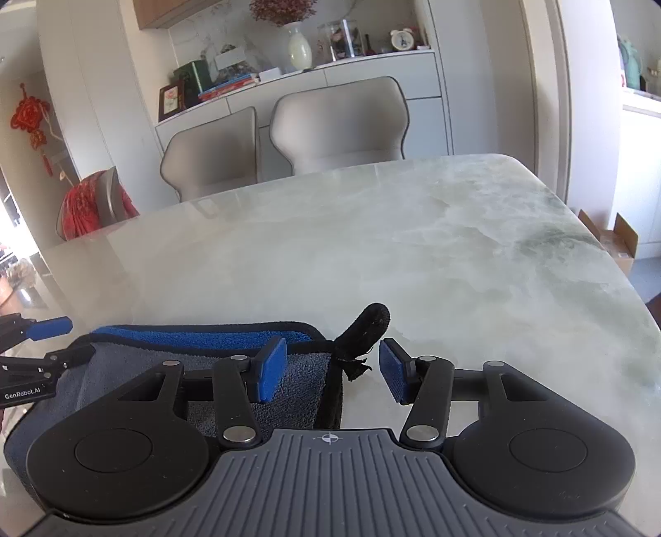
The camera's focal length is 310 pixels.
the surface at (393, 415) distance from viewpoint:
14 cm
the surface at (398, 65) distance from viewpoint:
93 cm
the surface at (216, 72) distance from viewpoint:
131 cm
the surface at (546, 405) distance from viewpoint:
6 cm
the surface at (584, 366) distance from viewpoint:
13 cm
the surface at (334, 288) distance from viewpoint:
24 cm
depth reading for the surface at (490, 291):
20 cm
